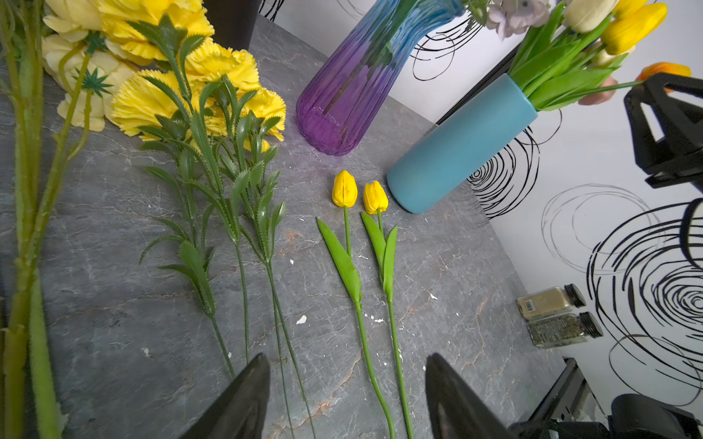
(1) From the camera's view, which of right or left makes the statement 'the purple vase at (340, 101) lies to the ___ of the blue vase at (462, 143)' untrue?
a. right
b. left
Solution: a
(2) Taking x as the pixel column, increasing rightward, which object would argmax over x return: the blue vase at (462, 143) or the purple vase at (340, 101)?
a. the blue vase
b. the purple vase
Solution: a
